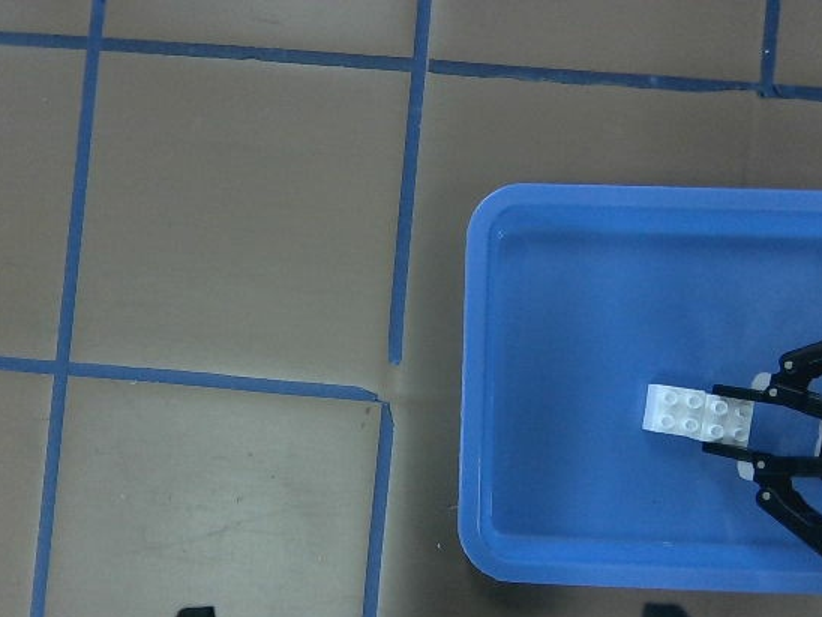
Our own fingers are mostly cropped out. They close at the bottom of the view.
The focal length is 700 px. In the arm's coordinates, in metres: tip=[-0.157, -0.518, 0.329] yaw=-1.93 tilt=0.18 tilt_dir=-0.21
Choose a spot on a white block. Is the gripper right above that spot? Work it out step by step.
White block: at (699, 416)
Where the gripper would land: (414, 474)
Offset right in the image ≈ 0.192 m
Offset up in the image ≈ 0.038 m
Image right, in the arm's axes = (cos(yaw), sin(yaw)) = (cos(-1.93), sin(-1.93)) = (-0.352, -0.936)
Image up, in the arm's axes = (-sin(yaw), cos(yaw)) = (0.936, -0.352)
Move = offset right × image right + offset up × image up = 0.192 × (-0.352, -0.936) + 0.038 × (0.936, -0.352) = (-0.032, -0.193) m
Goal = tip + move = (-0.157, -0.518) + (-0.032, -0.193) = (-0.189, -0.711) m
Distance to move = √((-0.032)² + (-0.193)²) = 0.196 m
Lined up (within 0.02 m)? 0.196 ≥ 0.02, so no
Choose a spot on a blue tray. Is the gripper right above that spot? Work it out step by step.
Blue tray: at (606, 291)
Where the gripper would land: (414, 474)
Offset right in the image ≈ 0.139 m
Offset up in the image ≈ 0.127 m
Image right, in the arm's axes = (cos(yaw), sin(yaw)) = (cos(-1.93), sin(-1.93)) = (-0.352, -0.936)
Image up, in the arm's axes = (-sin(yaw), cos(yaw)) = (0.936, -0.352)
Move = offset right × image right + offset up × image up = 0.139 × (-0.352, -0.936) + 0.127 × (0.936, -0.352) = (0.070, -0.175) m
Goal = tip + move = (-0.157, -0.518) + (0.070, -0.175) = (-0.087, -0.693) m
Distance to move = √(0.070² + (-0.175)²) = 0.188 m
Lined up (within 0.02 m)? 0.188 ≥ 0.02, so no
